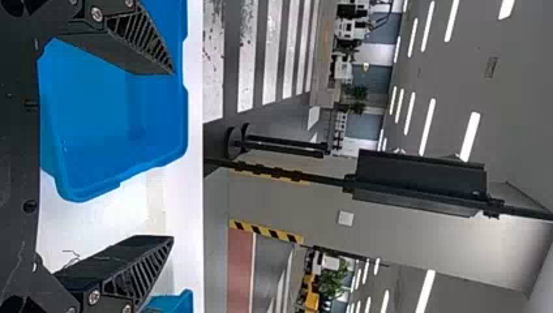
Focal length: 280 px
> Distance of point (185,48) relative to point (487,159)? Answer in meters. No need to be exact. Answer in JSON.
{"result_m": 3.8}
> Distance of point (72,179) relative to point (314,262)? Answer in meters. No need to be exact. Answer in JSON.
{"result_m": 11.2}
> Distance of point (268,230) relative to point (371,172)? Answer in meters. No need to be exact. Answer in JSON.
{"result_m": 1.5}
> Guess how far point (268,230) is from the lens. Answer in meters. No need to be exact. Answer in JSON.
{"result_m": 2.8}
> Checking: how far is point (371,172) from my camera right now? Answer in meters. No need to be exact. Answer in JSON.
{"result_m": 1.7}
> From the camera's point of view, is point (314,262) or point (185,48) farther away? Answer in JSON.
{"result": "point (314,262)"}
